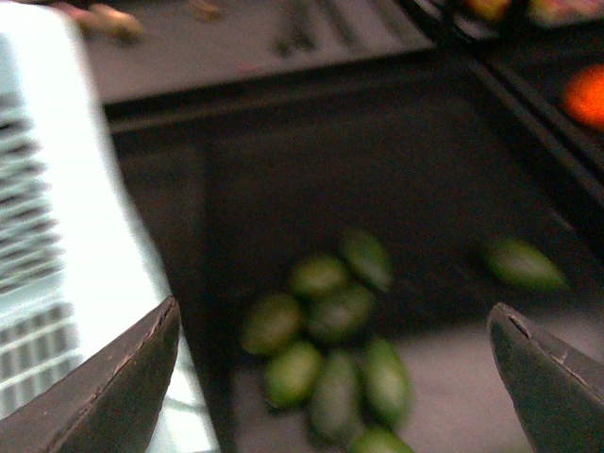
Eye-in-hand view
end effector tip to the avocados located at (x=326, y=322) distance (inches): 15.3
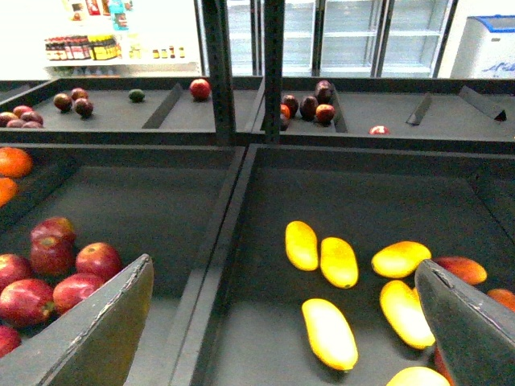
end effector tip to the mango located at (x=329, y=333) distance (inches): 16.3
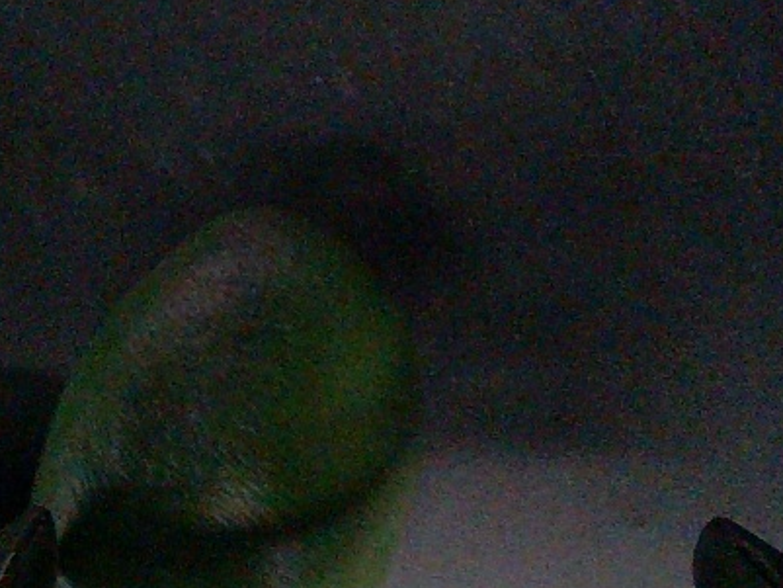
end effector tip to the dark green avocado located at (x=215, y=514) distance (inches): 0.8
